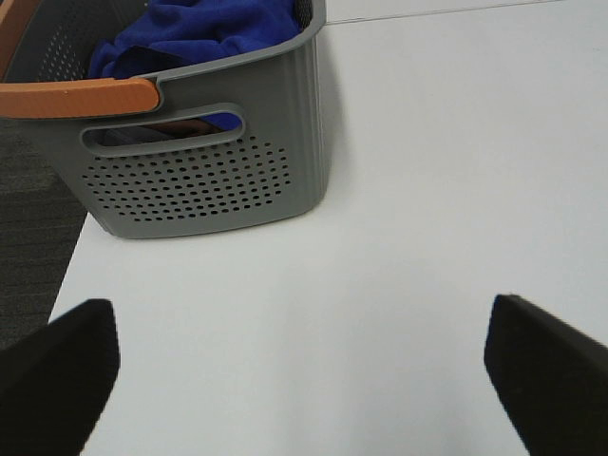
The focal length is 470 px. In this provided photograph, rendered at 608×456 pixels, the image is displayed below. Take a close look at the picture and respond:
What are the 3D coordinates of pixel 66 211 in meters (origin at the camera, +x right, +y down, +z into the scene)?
(-0.729, 0.013, 1.460)

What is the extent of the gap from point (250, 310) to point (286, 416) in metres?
0.093

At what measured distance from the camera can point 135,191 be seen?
398mm

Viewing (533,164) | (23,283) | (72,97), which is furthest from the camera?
(23,283)

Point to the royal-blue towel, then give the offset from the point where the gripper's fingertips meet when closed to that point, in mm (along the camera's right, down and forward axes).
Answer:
(204, 28), offset (-106, -225, 391)

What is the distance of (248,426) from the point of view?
1.128ft

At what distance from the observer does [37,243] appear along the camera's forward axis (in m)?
1.386

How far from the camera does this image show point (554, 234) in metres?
0.421

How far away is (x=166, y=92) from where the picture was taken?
0.315 m

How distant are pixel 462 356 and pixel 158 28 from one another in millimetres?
463

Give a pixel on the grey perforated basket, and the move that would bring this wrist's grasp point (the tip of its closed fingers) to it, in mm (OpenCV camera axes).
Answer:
(200, 181), offset (-85, -53, 274)

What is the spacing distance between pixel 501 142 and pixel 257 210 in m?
0.269

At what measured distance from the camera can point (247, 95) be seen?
0.331m

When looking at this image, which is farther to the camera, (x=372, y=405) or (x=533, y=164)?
(x=533, y=164)

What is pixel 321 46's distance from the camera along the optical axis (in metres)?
0.654

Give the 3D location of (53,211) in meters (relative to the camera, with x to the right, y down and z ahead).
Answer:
(-0.770, 0.013, 1.465)

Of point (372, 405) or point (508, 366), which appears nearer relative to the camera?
point (508, 366)

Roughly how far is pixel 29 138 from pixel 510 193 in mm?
418

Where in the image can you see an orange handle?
(81, 98)

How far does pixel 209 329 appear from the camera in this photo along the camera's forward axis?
1.301 ft
